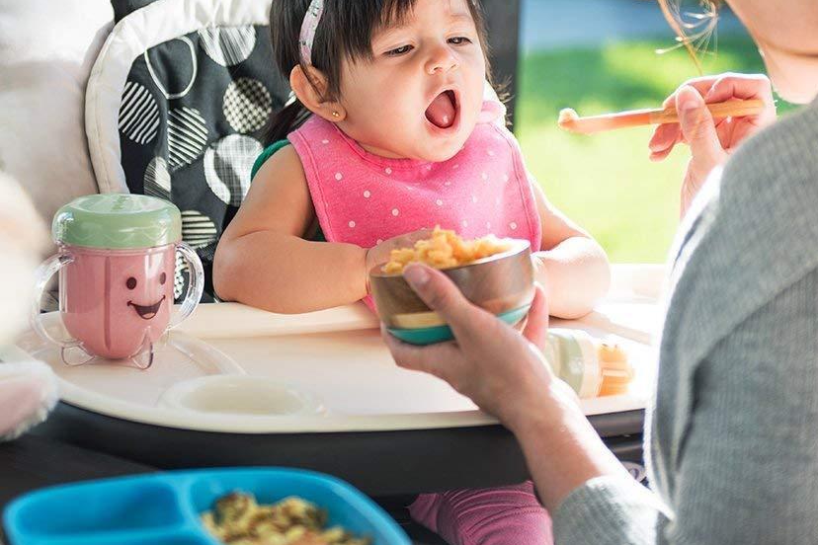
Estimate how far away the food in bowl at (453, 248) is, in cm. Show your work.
Edges: (390, 253), (509, 242)
Actual size: about 10.3 cm
Size in pixels = sqrt((509 - 390)^2 + (253 - 242)^2) = 120 px
Focal length: about 1320 px
Depth = focal length * actual size / size in pixels = 1320 * 10.3 / 120 = 113.3 cm
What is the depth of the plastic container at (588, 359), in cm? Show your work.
Edges: (549, 363), (631, 363)
Actual size: about 7.8 cm
Size in pixels = 631 - 549 = 82 px
Depth = focal length * actual size / size in pixels = 1320 * 7.8 / 82 = 125.6 cm
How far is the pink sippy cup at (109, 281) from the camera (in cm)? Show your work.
Edges: (119, 193), (119, 362)
Actual size: about 15.5 cm
Size in pixels = 362 - 193 = 169 px
Depth = focal length * actual size / size in pixels = 1320 * 15.5 / 169 = 121.1 cm
